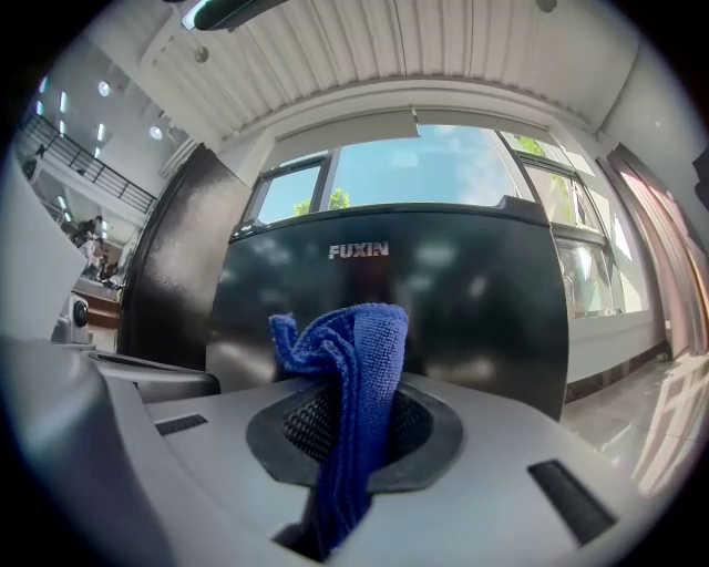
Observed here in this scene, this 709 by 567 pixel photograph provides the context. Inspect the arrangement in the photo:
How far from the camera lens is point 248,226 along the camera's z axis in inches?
7.66

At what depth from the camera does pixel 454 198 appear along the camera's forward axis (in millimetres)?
1098

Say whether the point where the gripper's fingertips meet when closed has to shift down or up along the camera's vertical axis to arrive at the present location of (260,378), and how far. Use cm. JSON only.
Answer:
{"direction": "down", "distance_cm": 3.4}

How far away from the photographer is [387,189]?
4.046 feet

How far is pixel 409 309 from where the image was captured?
0.126 m

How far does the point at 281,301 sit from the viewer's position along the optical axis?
0.140 meters

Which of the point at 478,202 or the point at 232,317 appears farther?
the point at 478,202

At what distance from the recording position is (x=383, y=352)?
0.071 m

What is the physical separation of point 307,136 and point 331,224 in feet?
7.361

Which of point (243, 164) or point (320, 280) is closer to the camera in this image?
point (320, 280)

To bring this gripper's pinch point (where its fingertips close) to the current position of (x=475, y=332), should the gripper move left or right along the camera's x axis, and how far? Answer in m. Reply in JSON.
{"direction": "right", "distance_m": 0.099}

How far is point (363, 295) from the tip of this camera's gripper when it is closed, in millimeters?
54

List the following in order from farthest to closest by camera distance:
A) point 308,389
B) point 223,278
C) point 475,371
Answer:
point 223,278, point 475,371, point 308,389

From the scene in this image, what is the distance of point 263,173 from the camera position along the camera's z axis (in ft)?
5.157

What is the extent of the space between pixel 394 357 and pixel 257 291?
14.1cm

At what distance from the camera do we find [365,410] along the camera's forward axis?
68mm

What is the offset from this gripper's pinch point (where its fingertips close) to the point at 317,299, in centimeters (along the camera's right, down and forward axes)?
(-2.6, -4.2, 2.8)

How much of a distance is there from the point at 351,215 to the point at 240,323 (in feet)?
0.508

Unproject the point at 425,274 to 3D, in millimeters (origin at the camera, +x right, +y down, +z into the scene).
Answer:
(53, -9, 124)

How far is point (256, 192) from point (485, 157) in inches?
93.88

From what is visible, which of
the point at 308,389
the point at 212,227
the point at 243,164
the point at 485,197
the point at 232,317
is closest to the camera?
the point at 308,389

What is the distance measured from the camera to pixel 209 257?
0.637 metres

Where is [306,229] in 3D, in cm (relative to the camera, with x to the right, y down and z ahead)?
(-5.2, -5.6, 15.9)

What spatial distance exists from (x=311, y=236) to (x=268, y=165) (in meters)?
2.182

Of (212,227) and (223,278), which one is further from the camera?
(212,227)

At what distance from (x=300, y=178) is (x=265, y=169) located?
0.562 m

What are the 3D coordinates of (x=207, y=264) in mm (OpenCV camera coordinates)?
(-710, -102, 628)
